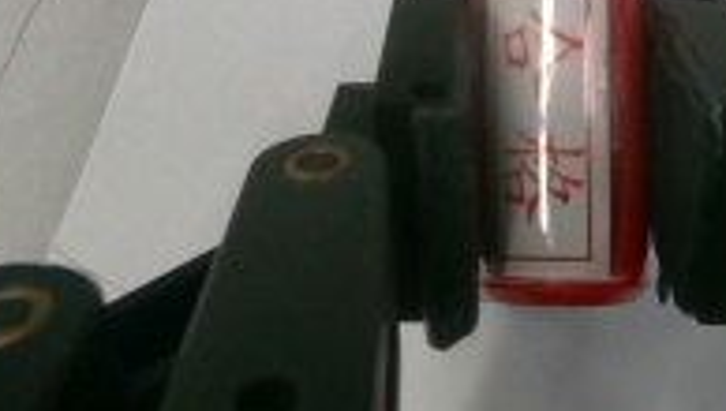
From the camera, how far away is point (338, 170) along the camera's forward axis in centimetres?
8.0

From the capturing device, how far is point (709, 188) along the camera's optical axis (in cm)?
8.0

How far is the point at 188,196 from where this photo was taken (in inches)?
5.56

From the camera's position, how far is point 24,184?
0.491ft

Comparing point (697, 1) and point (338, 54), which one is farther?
point (338, 54)

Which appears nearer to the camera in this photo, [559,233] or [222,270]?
[222,270]

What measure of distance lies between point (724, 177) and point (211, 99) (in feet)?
0.29

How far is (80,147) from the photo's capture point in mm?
148

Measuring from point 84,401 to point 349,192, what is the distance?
0.03m

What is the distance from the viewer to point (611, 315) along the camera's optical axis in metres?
0.12

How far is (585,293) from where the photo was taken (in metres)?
0.10

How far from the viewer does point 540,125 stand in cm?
9.8

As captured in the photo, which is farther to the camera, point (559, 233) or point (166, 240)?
point (166, 240)

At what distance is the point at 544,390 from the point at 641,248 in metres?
0.04

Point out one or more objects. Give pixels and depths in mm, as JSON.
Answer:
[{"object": "red stamp", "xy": [559, 136], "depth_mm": 97}]

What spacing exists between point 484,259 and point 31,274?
0.05m

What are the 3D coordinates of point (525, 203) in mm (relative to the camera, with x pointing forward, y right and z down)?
(99, 20, 0)

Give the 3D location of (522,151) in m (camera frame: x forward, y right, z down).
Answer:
(0.099, 0.020, -0.007)
